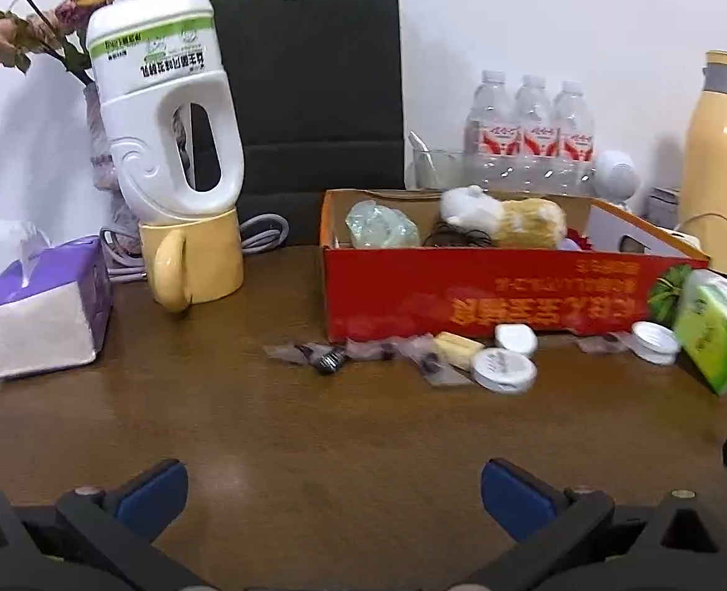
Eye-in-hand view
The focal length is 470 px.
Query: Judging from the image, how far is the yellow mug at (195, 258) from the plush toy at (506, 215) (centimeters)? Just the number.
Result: 31.1
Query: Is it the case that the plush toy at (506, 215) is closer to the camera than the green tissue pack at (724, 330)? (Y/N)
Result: N.
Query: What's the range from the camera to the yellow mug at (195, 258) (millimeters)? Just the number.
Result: 384
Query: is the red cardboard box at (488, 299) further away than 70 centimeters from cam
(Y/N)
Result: N.
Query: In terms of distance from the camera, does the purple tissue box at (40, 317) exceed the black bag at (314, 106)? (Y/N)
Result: N.
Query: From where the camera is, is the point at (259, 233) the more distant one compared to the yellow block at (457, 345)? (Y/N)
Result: Y.
